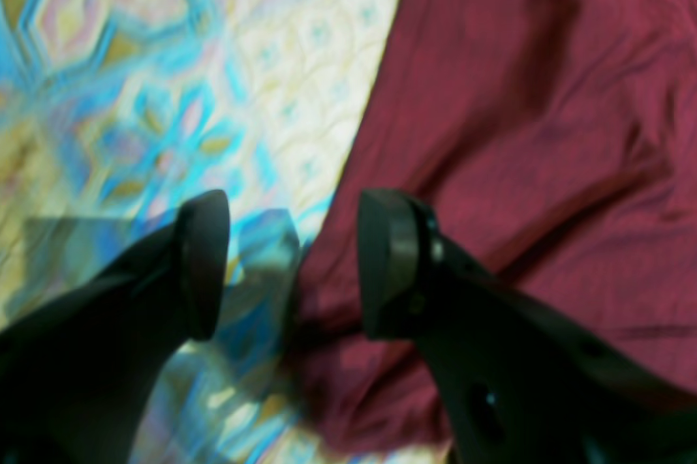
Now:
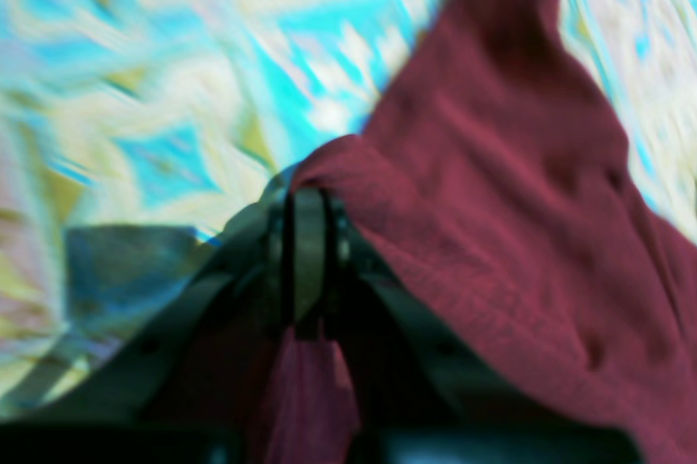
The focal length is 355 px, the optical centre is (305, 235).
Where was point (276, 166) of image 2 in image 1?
out of view
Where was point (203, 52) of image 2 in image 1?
out of view
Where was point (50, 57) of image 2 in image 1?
out of view
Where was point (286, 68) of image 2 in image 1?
out of view
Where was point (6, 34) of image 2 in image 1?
out of view
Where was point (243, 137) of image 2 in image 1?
out of view
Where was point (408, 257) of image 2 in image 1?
out of view
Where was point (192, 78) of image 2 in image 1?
out of view
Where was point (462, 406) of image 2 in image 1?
on the gripper
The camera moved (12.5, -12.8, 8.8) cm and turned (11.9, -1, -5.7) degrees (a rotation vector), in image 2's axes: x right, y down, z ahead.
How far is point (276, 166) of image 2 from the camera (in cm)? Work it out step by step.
Match in image 1: out of view, so can't triangulate
Depth ~ 13.9 cm
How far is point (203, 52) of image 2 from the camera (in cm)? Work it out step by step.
Match in image 1: out of view, so can't triangulate
Depth ~ 13.9 cm
